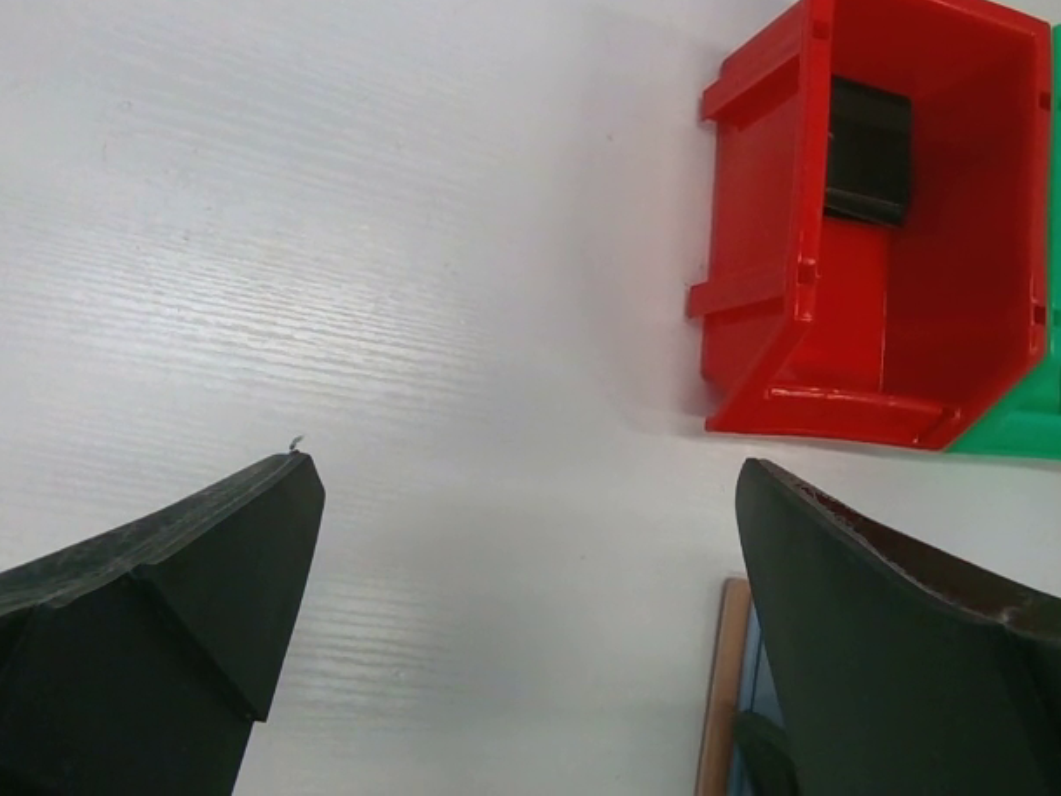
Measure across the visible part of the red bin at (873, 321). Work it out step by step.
Actual span ≈ 12.8 cm
Edge pixels: (715, 190), (1045, 215)
Span in the image = √((1045 - 715)² + (215 - 190)²) = 331 px
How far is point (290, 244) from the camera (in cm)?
27.7
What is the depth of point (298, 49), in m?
0.281
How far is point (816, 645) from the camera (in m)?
0.103
